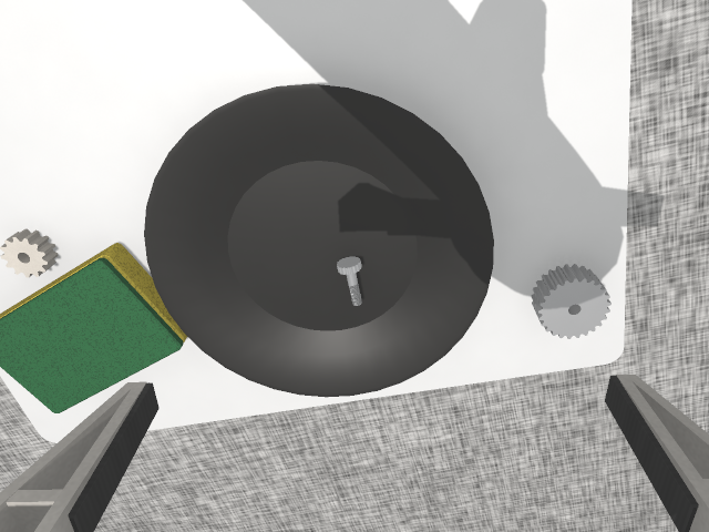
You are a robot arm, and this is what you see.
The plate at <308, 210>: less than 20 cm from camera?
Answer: nope
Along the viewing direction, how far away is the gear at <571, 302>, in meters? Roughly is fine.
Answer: about 0.31 m
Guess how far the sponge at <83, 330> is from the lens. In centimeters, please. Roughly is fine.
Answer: about 33 cm
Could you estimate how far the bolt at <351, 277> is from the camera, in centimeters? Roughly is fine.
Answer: about 31 cm
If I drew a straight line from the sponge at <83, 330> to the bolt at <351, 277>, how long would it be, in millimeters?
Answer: about 164 mm
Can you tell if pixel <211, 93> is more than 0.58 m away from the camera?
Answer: nope
